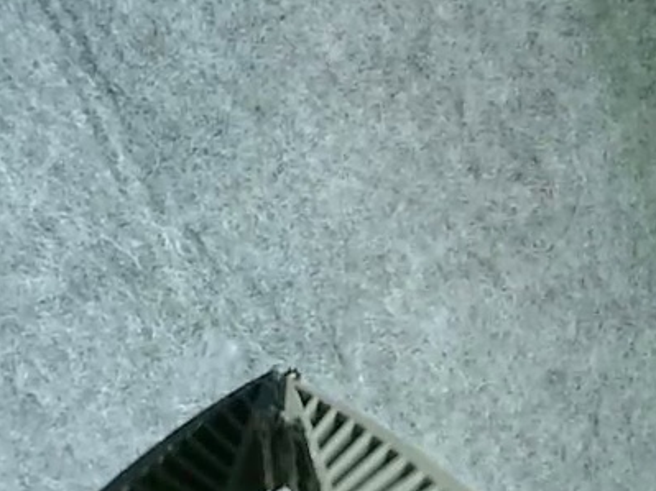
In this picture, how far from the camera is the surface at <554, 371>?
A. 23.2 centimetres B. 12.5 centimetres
A. 23.2 centimetres
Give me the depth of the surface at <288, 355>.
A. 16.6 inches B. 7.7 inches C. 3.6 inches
B. 7.7 inches
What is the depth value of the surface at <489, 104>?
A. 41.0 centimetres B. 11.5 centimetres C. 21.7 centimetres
C. 21.7 centimetres
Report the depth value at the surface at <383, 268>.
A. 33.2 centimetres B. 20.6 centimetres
B. 20.6 centimetres
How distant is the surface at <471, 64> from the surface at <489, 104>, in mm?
12 millimetres
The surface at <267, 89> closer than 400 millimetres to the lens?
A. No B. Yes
B. Yes
